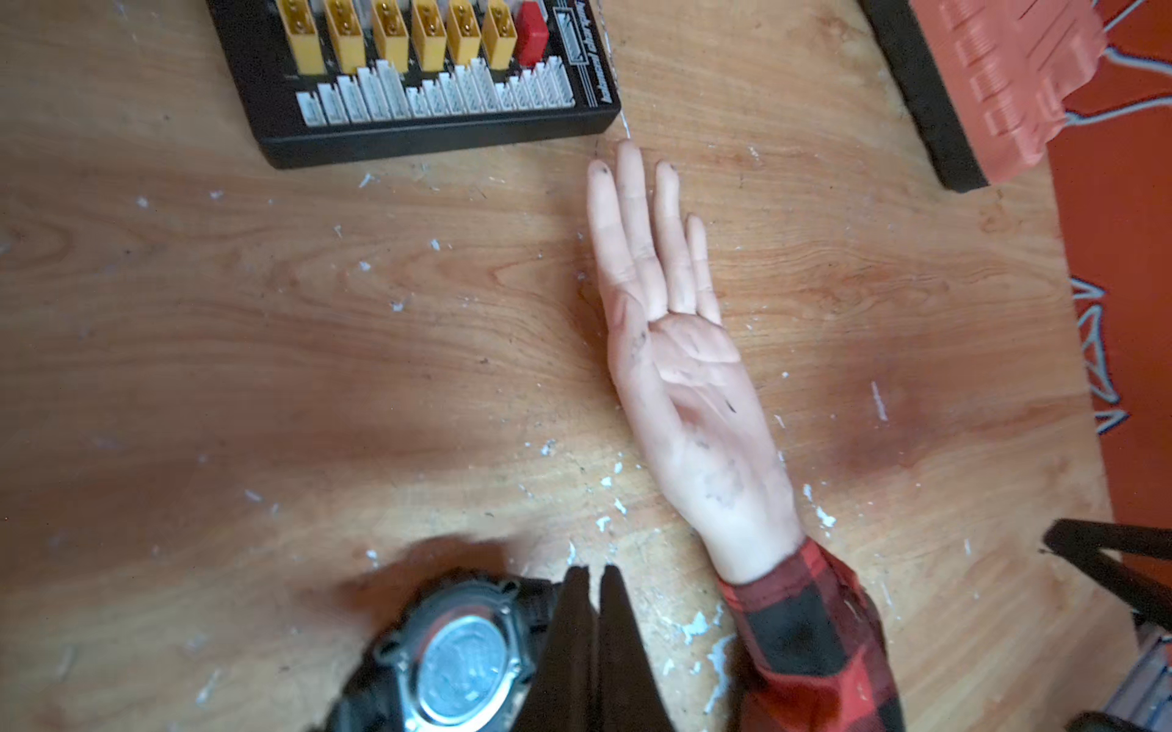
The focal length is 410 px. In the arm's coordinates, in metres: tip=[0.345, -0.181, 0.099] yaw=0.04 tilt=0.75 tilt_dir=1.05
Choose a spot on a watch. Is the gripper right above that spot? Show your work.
Watch: pixel (457, 659)
Where the gripper would land: (504, 515)
Gap right in the picture ~ -0.021 m
Gap up in the picture ~ -0.037 m
Picture right, in the arm's axes = (cos(yaw), sin(yaw)) = (cos(0.04), sin(0.04)) = (0.999, 0.040)
Picture up, in the arm's axes = (-sin(yaw), cos(yaw)) = (-0.040, 0.999)
Move = gap right * picture right + gap up * picture up = -0.021 * (0.999, 0.040) + (-0.037) * (-0.040, 0.999) = (-0.019, -0.038) m
Target = tip + move = (0.345, -0.181) + (-0.019, -0.038) = (0.326, -0.219) m
Length of the move = sqrt((-0.019)**2 + (-0.038)**2) = 0.042 m
Lined up (within 0.02 m)? 0.042 >= 0.02, so no
